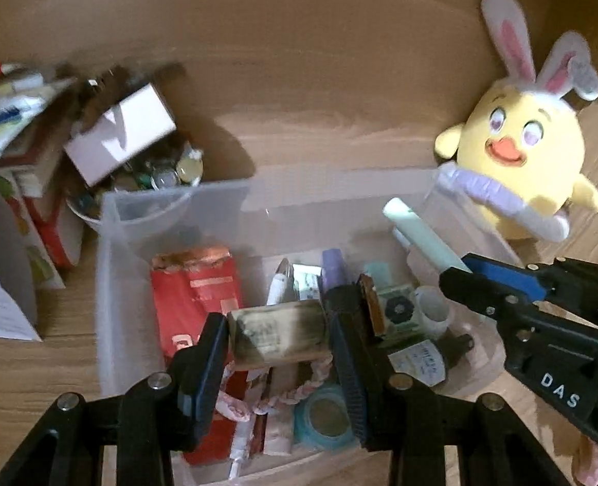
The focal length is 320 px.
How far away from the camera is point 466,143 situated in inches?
12.27

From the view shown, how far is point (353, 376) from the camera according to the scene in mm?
87

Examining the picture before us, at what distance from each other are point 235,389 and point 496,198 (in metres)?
0.273

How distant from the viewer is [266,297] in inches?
8.68

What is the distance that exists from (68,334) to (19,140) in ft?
0.436

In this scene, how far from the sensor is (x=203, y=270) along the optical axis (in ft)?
0.625

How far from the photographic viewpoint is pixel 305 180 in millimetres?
201

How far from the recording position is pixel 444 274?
0.541 ft

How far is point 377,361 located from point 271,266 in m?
0.159

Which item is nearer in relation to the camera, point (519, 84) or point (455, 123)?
point (519, 84)

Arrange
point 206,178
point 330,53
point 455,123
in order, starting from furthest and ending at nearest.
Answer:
point 455,123, point 206,178, point 330,53

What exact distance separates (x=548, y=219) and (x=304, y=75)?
274 millimetres

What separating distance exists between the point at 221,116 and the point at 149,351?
0.203m

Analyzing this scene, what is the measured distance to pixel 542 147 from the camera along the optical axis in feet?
0.757

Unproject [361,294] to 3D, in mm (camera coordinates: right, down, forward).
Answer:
(41, 34, 204)

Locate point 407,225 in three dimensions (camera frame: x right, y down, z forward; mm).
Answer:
(67, -11, 186)

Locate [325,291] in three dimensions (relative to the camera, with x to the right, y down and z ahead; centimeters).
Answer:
(1.8, 3.3, 21.2)

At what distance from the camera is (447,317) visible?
204mm

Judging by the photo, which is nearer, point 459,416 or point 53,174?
point 459,416

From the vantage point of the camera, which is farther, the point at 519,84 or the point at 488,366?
the point at 519,84

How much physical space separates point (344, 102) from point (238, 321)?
0.815 ft

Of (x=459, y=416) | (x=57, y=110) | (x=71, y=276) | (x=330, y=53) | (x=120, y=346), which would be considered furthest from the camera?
(x=330, y=53)

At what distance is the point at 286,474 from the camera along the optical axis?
0.474 ft
